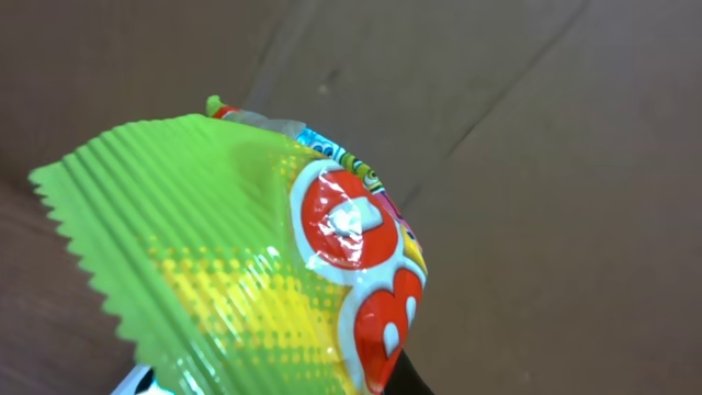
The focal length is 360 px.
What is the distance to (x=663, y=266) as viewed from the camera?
259 mm

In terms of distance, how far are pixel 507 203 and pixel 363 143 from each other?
113 mm

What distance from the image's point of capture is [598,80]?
0.711ft

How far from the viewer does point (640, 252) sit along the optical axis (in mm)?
257

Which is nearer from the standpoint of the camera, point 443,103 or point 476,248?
point 443,103

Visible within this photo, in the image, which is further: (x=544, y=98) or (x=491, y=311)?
(x=491, y=311)

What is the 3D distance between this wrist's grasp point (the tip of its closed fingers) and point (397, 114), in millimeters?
178

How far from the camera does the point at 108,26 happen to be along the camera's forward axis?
247 millimetres

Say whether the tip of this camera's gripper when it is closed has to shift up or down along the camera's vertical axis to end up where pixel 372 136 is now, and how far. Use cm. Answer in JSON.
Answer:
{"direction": "up", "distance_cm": 7.7}

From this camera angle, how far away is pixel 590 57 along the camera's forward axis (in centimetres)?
21.2

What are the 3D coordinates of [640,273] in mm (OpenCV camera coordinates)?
(219, 58, 264)

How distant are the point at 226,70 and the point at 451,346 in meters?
0.295

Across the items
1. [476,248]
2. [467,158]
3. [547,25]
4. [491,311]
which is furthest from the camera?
[491,311]

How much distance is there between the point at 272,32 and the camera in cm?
23.3

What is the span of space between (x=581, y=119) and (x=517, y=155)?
0.044m

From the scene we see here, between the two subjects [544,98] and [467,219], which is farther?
[467,219]

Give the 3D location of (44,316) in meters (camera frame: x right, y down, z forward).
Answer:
(-0.215, 0.085, 0.249)

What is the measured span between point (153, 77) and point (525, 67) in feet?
0.840

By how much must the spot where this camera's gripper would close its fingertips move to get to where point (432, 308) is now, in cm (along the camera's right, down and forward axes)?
(7.3, 6.3, 21.2)

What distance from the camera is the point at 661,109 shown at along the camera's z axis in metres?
0.218

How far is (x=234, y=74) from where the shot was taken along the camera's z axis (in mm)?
248

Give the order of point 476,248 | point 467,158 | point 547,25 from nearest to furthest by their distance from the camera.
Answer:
point 547,25
point 467,158
point 476,248

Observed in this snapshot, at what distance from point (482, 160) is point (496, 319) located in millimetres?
144

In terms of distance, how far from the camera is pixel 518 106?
0.230m

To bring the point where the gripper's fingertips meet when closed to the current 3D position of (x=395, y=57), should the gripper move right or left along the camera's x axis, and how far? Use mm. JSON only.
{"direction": "right", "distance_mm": 31}

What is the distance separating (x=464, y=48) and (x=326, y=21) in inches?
3.48

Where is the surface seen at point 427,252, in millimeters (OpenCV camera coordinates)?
(64, 46, 285)
